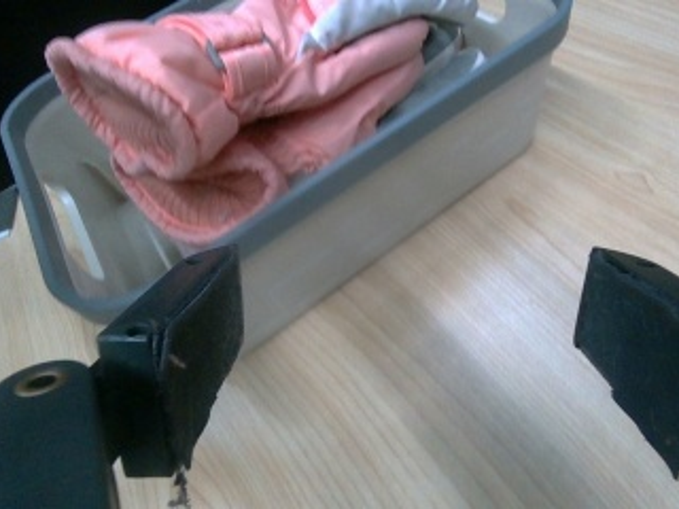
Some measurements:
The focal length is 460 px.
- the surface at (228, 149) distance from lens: 195 mm.
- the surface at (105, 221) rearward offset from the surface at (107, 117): 90 mm.
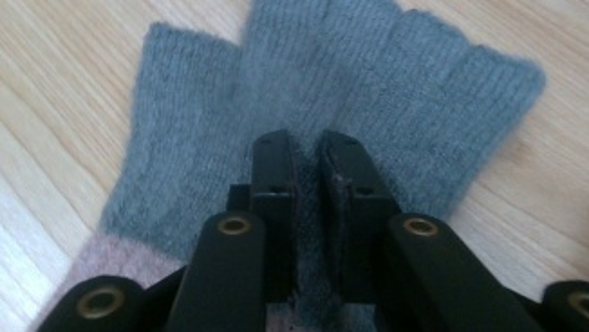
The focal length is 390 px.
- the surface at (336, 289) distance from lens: 84 mm.
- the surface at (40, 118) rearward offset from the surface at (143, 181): 21 mm.
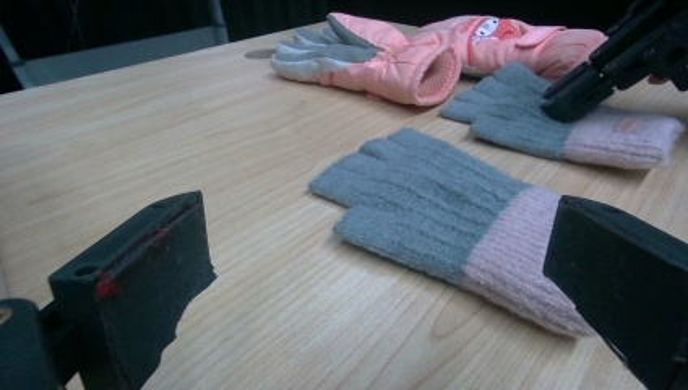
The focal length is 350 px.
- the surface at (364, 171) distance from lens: 215 mm.
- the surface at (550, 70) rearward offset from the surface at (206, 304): 153 mm.
